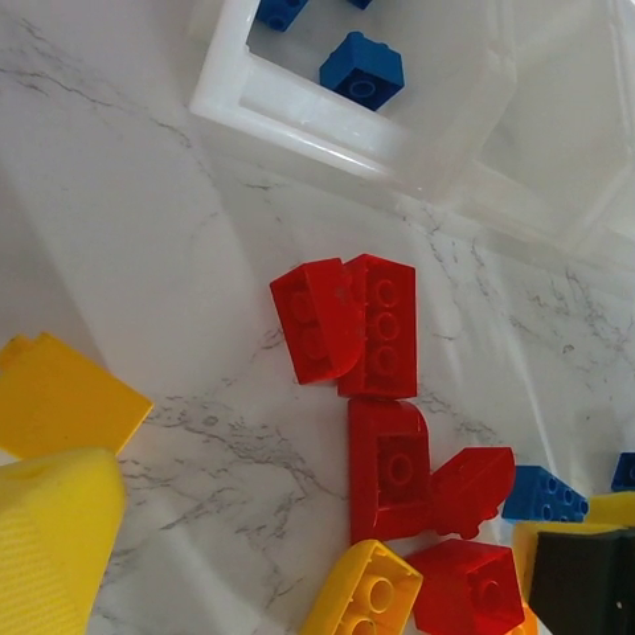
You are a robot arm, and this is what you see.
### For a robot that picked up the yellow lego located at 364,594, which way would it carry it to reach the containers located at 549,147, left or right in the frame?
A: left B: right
B

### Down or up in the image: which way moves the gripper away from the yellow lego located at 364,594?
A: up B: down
A

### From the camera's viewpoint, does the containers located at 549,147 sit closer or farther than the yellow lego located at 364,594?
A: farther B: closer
A

